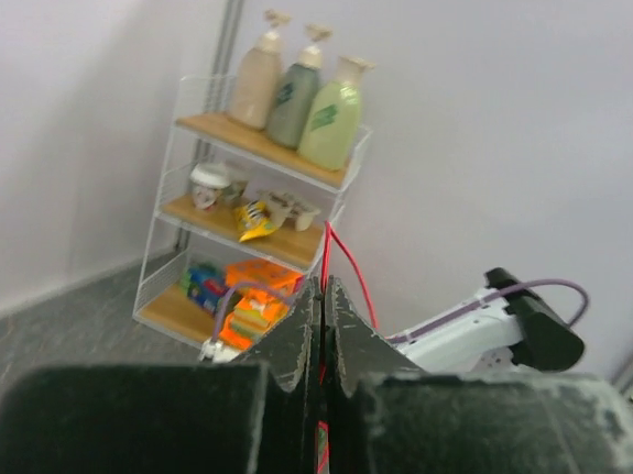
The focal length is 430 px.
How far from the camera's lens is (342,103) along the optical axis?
0.681 m

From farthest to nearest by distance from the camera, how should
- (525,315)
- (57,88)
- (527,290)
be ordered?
(57,88)
(527,290)
(525,315)

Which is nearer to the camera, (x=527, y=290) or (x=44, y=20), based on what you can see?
(x=527, y=290)

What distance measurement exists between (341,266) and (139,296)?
0.425 meters

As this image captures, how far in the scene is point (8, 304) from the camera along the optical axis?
80.1 cm

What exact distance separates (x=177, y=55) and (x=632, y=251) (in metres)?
0.948

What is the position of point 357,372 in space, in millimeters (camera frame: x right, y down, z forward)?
(7, 23, 73)

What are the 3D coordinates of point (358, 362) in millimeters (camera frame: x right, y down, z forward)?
(8, 23, 79)

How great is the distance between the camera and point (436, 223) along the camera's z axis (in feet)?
2.842

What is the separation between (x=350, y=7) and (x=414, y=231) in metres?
0.459

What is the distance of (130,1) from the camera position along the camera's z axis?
74.0cm

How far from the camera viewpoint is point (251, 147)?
2.292 ft

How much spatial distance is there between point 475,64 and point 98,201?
77.7cm

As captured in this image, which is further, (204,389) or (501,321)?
(501,321)

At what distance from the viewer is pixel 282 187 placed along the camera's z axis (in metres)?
0.924

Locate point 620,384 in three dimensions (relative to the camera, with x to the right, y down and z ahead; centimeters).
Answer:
(2.3, 1.1, 3.2)

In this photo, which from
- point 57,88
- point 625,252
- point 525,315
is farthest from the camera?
point 625,252

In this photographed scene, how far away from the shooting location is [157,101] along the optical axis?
0.896m

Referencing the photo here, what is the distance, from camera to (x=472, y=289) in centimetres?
87.5

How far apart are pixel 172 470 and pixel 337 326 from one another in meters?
0.070

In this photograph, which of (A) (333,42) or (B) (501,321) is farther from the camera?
(A) (333,42)

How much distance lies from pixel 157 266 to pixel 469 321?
2.584 ft

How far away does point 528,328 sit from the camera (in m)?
0.473
